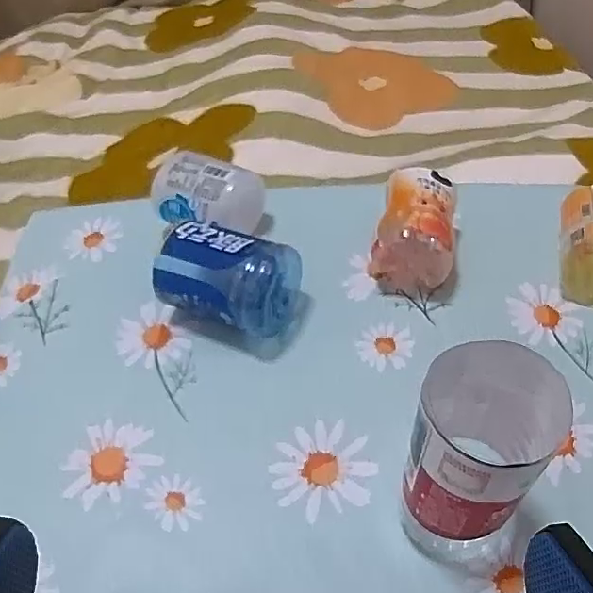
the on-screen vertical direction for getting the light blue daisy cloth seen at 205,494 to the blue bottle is up
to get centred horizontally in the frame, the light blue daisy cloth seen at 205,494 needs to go right.
